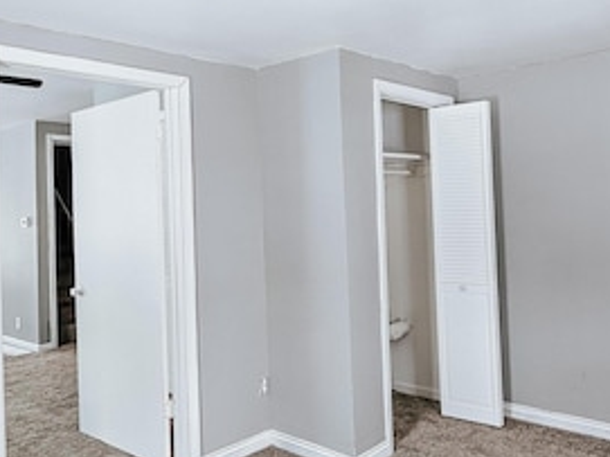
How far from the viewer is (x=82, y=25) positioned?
8.86ft

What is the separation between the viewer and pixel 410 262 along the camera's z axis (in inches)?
181

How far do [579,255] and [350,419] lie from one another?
168 cm

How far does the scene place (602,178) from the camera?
3578 mm

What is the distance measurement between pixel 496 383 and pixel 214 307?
69.8 inches

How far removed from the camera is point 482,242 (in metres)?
3.81

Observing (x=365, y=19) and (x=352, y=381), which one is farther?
(x=352, y=381)

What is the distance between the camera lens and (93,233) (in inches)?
148

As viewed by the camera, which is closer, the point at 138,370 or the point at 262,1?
the point at 262,1

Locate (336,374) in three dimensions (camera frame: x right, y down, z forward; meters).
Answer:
(0.16, 0.76, 3.32)

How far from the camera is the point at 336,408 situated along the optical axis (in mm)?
3331

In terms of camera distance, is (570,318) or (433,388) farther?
(433,388)

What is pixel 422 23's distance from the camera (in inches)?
113

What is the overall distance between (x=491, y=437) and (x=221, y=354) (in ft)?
5.40

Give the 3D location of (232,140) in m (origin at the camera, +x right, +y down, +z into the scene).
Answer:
(-0.41, -0.51, 3.50)

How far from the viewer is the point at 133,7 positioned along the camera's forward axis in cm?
249

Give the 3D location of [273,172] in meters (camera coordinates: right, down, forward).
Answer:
(-0.18, -0.33, 3.57)

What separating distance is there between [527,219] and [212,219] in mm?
1962

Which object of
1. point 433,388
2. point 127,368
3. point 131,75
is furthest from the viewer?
point 433,388

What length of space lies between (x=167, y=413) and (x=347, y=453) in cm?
97

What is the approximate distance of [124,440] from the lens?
3.64 m

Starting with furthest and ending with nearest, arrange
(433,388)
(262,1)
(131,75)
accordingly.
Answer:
(433,388) → (131,75) → (262,1)

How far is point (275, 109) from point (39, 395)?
118 inches
